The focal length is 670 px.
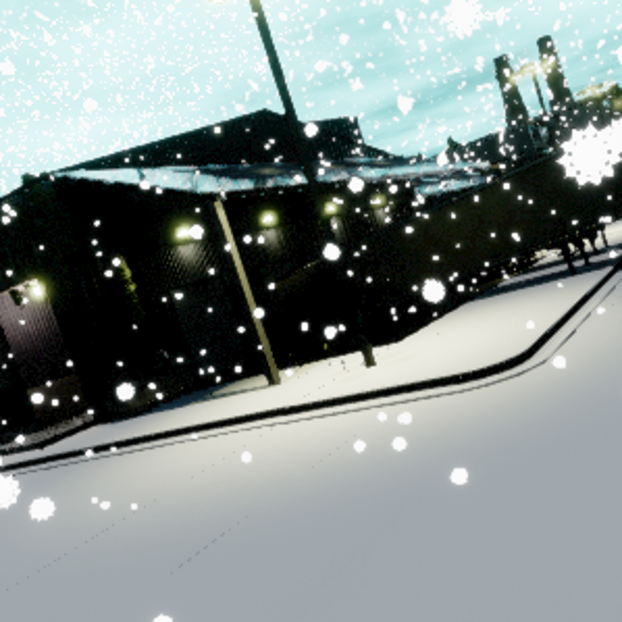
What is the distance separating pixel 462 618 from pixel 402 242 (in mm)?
20236

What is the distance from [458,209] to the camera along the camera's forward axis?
2285 centimetres

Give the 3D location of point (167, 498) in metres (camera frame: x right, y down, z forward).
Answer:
(-2.32, 3.16, 11.61)

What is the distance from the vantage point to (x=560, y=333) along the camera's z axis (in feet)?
44.7

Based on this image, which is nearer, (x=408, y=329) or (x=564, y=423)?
(x=564, y=423)

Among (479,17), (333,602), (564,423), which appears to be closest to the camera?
(479,17)

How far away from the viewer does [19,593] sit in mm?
9300

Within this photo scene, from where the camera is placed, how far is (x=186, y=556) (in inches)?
332

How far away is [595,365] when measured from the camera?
34.7 ft

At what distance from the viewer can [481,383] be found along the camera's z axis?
11.7 m

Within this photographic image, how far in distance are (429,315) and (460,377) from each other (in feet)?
62.7

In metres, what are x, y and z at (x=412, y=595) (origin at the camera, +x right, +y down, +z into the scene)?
(0.89, 2.41, 5.51)

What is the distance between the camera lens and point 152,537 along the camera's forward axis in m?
9.70

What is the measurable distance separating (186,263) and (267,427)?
473 inches

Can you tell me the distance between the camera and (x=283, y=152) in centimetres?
3153

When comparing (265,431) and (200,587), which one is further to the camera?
(265,431)

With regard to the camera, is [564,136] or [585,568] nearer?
[585,568]

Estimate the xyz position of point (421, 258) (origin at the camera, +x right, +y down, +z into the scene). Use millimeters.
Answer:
(4167, -1892, 24106)

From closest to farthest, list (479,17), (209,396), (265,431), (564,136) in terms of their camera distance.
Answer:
(479,17), (265,431), (209,396), (564,136)

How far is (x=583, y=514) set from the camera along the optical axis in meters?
5.76

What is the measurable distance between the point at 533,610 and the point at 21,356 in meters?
23.7

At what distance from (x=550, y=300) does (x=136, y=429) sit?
11887mm

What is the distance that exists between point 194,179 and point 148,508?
1241 centimetres
